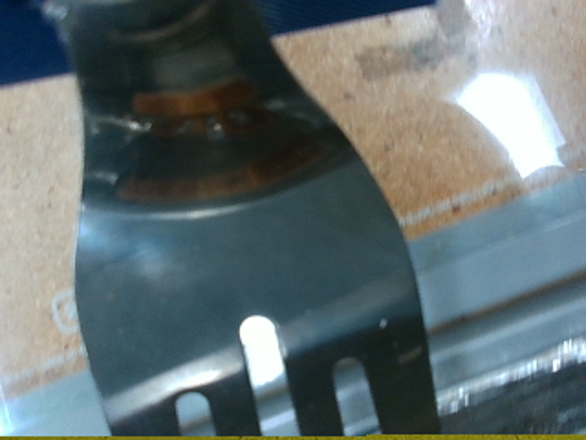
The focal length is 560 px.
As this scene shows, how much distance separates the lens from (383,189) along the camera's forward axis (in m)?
0.217

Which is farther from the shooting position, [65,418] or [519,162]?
[519,162]

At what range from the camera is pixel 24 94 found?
0.719ft

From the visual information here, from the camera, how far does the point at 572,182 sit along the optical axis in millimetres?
151

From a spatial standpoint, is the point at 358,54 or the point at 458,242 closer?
the point at 458,242

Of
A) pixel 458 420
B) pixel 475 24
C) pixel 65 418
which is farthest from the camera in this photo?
pixel 475 24

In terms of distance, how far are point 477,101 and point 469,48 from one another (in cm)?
2.0

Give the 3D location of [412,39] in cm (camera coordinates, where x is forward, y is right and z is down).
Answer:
(21.2, 4.2, -6.7)

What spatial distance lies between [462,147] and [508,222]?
0.230 feet

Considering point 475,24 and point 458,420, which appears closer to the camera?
point 458,420

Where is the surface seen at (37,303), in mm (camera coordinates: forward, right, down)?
(227, -106, 34)

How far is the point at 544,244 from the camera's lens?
14.8 cm

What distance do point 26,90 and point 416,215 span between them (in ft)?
0.521

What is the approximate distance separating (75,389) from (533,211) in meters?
0.137

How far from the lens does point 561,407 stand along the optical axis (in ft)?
0.454

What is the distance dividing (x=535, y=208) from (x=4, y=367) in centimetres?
21.0

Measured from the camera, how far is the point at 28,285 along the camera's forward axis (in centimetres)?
22.7

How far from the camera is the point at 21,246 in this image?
22.5cm

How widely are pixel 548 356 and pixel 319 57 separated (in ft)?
0.434

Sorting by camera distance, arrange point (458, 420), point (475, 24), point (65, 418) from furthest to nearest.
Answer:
point (475, 24) > point (65, 418) > point (458, 420)

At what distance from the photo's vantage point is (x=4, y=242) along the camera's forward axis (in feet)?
0.739

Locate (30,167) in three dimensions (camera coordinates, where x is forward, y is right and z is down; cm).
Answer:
(22.2, -10.7, -2.0)

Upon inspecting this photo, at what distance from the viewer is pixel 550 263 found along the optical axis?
0.147 meters
